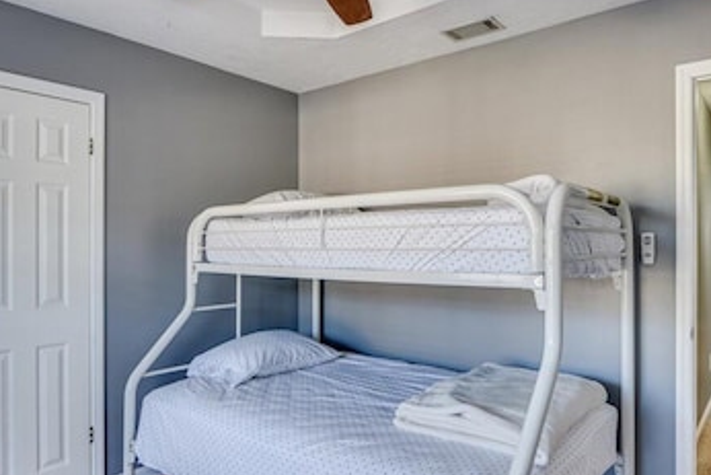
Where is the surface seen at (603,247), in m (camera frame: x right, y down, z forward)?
(0.94, 0.04, 2.10)

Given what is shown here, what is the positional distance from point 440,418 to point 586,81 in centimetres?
178

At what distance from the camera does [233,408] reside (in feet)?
7.40

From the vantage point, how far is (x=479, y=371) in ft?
8.37

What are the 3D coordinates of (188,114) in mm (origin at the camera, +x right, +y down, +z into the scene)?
(-991, -718, 3175)

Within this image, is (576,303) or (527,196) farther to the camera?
(576,303)

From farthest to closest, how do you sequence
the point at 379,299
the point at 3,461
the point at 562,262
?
the point at 379,299 → the point at 3,461 → the point at 562,262

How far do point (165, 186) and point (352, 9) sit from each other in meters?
1.51

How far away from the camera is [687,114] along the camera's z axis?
2.41 metres

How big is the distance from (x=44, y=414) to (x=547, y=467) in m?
2.26

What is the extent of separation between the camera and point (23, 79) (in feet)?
8.16

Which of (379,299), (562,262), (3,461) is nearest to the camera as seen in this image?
(562,262)

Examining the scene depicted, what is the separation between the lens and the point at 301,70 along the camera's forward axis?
3411mm

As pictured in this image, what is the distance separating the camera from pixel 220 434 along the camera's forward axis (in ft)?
7.10

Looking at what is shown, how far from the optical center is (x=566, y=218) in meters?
1.81

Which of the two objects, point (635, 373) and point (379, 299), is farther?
point (379, 299)

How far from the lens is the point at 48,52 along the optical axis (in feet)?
8.47

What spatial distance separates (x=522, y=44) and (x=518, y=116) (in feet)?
1.21

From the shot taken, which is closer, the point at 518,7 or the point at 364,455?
the point at 364,455

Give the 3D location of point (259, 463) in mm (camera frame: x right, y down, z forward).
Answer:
(-364, 856, 1999)

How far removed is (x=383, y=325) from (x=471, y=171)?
1080mm

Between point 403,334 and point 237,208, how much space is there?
1.33 metres

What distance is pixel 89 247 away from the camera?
269 centimetres
